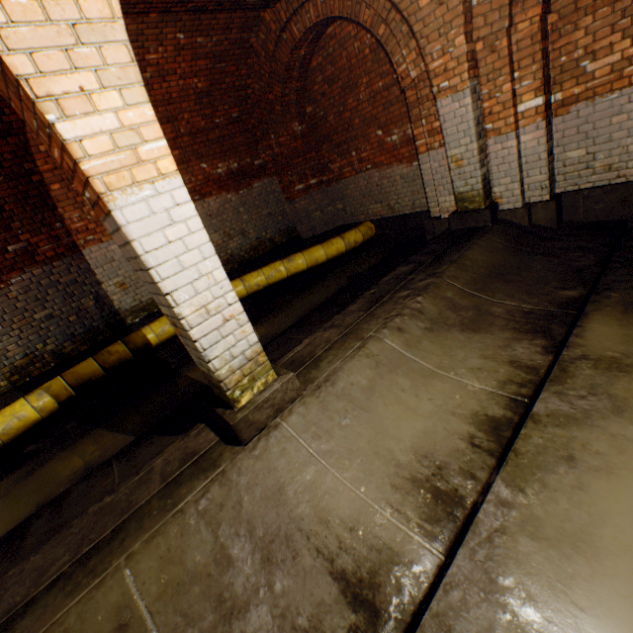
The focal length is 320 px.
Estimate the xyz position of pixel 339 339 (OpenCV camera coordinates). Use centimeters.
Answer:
(24, 24, 331)

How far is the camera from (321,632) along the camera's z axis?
156 centimetres

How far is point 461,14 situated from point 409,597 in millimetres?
5489

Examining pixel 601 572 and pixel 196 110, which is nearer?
pixel 601 572

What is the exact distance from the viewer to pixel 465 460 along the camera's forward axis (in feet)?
6.77

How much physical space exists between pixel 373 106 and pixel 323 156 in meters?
1.75

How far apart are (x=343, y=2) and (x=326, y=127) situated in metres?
2.24

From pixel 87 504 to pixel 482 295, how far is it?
4.44 metres

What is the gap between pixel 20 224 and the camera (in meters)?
5.12

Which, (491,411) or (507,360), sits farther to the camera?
(507,360)

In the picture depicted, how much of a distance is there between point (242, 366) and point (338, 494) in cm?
112

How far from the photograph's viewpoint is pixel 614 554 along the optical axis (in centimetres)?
153

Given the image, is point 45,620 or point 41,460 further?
point 41,460

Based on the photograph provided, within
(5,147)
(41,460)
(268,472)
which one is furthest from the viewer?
(5,147)

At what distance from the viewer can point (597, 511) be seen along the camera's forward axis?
5.57 ft

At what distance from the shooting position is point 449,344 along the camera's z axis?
3012mm

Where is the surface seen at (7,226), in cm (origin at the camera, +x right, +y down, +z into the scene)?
(-491, -142, 503)

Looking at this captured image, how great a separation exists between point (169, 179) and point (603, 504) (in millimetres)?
3105

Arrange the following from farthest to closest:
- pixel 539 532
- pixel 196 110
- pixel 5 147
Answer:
pixel 196 110 → pixel 5 147 → pixel 539 532

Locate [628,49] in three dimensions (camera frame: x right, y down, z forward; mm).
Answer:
(3401, -2905, 3449)

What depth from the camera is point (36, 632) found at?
5.63 feet

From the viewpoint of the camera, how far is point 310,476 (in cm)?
221

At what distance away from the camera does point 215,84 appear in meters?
6.27
